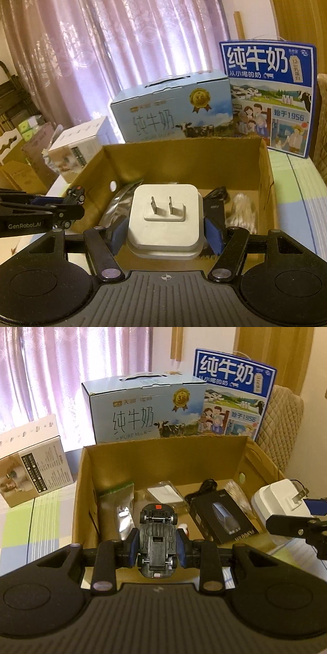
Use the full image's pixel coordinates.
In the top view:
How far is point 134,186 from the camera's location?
0.396 m

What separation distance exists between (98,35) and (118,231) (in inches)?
54.93

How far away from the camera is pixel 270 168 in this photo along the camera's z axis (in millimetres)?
221

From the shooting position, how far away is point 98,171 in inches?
14.92

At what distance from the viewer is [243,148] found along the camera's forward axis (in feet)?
0.982

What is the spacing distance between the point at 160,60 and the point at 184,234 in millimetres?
1314

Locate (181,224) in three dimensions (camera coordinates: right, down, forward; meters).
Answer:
(0.012, 0.040, 0.118)

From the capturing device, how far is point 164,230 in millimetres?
117

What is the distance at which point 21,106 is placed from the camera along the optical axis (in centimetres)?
139.0

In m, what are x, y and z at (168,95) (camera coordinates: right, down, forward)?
(0.011, -0.144, 0.382)

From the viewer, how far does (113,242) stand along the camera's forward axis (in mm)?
98

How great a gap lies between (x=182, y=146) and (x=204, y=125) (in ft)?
0.380

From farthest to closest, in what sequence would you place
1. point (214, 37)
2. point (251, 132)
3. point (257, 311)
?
point (214, 37) > point (251, 132) > point (257, 311)

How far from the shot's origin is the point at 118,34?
3.453 ft

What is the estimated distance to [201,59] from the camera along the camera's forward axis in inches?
43.44

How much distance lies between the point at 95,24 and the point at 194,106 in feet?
3.875

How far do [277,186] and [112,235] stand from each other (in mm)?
361

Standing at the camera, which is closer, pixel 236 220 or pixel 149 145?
pixel 236 220

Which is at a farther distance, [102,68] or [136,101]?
[102,68]

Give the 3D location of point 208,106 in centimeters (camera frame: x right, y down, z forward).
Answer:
(9.7, -12.7, 39.2)

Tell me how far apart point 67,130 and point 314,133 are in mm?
767

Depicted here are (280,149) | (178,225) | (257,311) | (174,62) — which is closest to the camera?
(257,311)

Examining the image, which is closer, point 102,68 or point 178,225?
point 178,225
